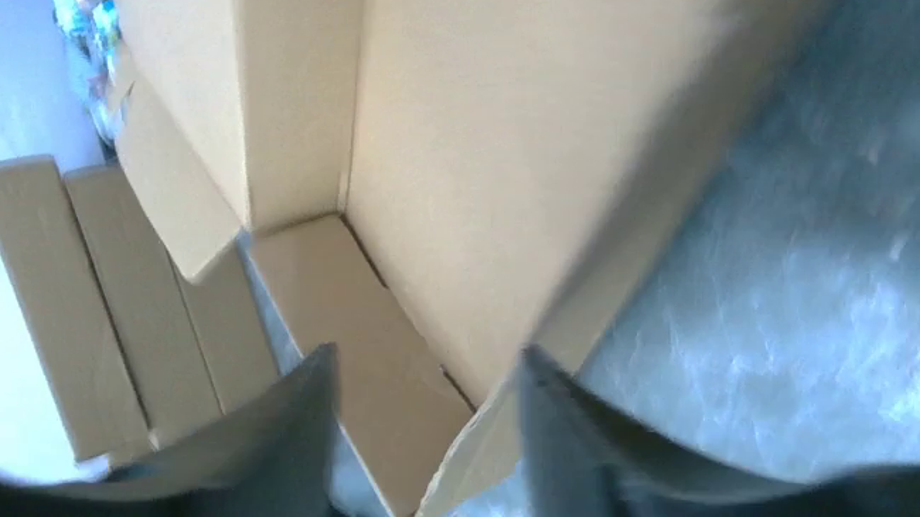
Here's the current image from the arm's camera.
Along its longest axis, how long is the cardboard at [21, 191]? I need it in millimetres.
Roughly 259 millimeters

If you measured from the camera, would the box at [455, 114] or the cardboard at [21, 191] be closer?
The box

